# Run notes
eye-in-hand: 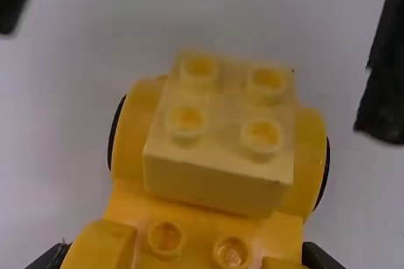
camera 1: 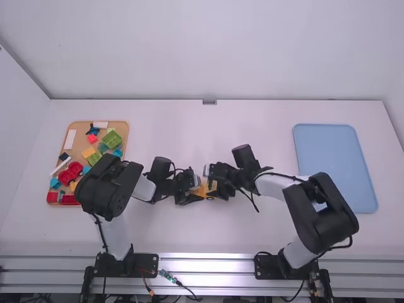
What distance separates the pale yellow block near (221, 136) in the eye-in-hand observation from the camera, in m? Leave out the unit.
0.074

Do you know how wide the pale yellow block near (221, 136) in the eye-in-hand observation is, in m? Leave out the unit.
0.031

